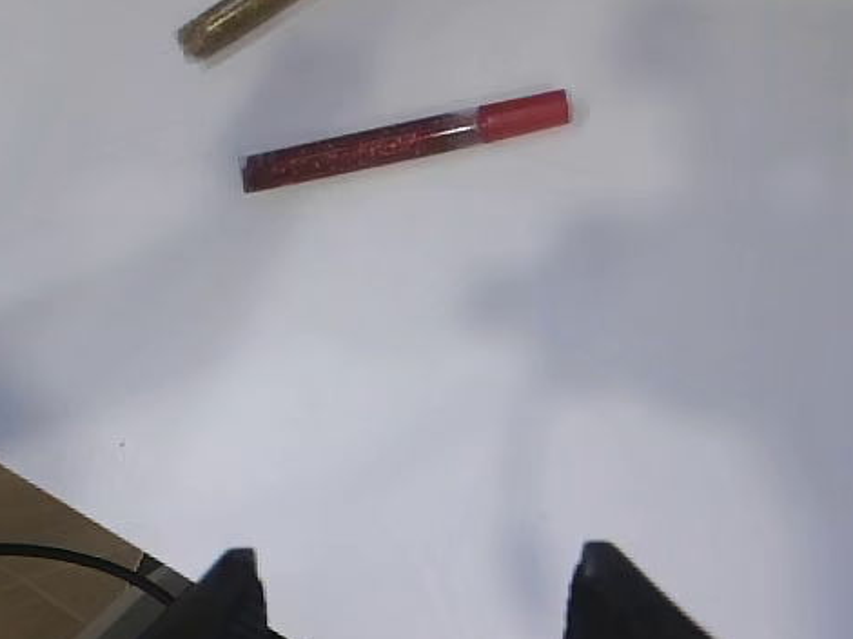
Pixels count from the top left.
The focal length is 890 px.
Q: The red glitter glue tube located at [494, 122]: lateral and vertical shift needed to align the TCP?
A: Right: 3.6 centimeters; up: 2.4 centimeters
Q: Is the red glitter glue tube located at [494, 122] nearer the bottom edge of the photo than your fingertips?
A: No
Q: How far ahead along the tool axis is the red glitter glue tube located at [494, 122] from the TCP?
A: 24.4 centimeters
